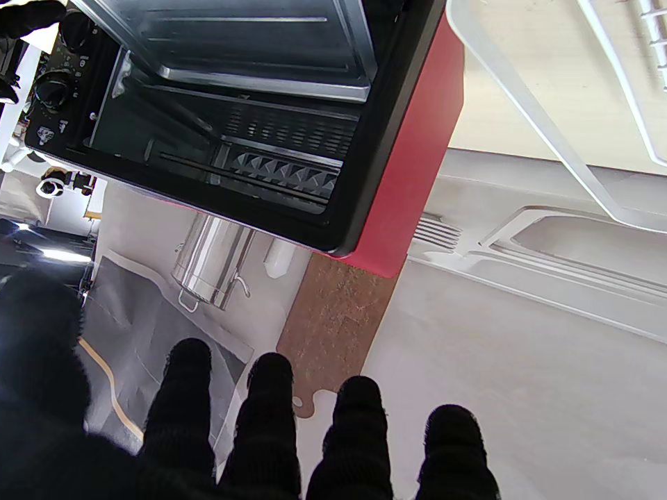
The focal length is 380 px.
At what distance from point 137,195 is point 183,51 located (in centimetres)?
75.9

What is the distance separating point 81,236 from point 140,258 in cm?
389.9

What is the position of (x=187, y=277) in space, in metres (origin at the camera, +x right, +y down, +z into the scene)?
(-0.308, 0.058, 0.762)

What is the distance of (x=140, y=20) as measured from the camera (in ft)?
0.896

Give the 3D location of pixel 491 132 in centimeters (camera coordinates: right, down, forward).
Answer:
(17.1, -13.0, 45.6)

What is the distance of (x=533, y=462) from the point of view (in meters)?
0.457

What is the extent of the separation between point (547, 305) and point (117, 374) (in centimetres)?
88.9

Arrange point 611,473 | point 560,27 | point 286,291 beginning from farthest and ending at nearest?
point 286,291 → point 611,473 → point 560,27

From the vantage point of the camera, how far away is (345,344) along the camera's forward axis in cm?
56.0

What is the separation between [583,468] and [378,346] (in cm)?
24.6

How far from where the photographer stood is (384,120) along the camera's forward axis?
19.4 centimetres

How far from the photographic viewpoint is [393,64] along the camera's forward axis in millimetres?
196

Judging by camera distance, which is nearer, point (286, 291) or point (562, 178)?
point (562, 178)

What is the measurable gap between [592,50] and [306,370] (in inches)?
19.16

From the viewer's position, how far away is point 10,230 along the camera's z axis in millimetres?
3525

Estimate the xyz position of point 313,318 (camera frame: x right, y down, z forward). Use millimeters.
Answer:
(-35, 106, 589)

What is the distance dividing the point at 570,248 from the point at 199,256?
60.9 centimetres

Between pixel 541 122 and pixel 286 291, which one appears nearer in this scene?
pixel 541 122

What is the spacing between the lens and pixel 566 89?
0.345 meters

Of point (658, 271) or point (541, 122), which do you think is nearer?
point (541, 122)

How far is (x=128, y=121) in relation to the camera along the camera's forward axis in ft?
1.064

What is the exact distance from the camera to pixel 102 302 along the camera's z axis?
0.957m

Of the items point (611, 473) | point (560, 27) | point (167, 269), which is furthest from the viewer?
point (167, 269)
